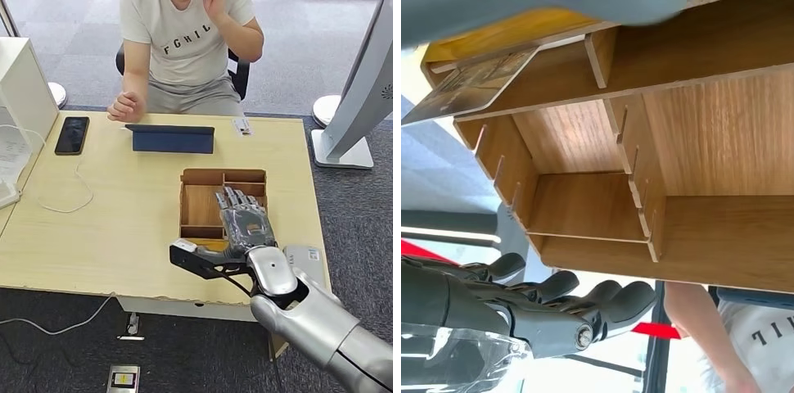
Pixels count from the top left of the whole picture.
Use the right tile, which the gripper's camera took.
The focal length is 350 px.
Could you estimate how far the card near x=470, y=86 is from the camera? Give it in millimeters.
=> It's 144 mm away.
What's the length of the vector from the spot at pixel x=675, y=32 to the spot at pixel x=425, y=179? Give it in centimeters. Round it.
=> They're about 306 cm apart.
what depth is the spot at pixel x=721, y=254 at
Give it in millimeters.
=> Approximately 225 mm.
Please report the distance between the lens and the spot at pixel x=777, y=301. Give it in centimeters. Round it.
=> Roughly 34 cm from the viewpoint.
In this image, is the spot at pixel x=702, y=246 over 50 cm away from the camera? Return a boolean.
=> False
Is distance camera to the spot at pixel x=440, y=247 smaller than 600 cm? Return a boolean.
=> True
